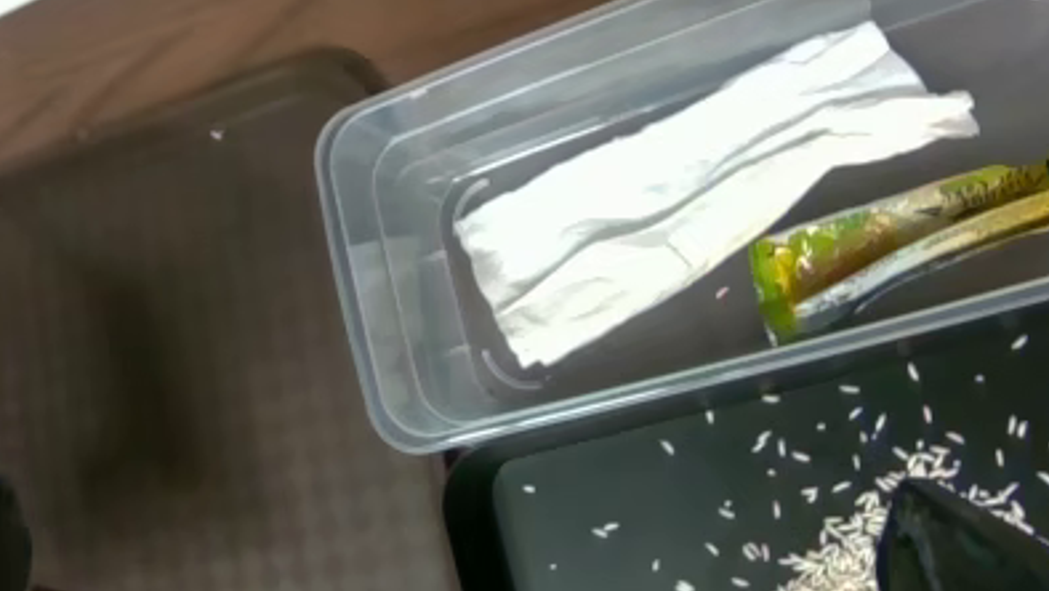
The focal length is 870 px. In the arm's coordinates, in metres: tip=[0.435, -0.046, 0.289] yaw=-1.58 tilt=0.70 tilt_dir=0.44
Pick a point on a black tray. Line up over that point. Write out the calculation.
Black tray: pixel (576, 477)
Going straight down, the gripper lands at: (684, 442)
Gap right in the image ≈ -0.047 m
Gap up in the image ≈ -0.016 m
Image right, in the arm's axes = (cos(yaw), sin(yaw)) = (cos(-1.58), sin(-1.58)) = (-0.009, -1.000)
Image up, in the arm's axes = (-sin(yaw), cos(yaw)) = (1.000, -0.009)
Move = gap right * image right + gap up * image up = -0.047 * (-0.009, -1.000) + (-0.016) * (1.000, -0.009) = (-0.016, 0.047) m
Target = tip + move = (0.435, -0.046) + (-0.016, 0.047) = (0.419, 0.001) m
Distance to move = sqrt((-0.016)^2 + 0.047^2) = 0.050 m
Already lined up (within 0.02 m)? 0.050 >= 0.02, so no
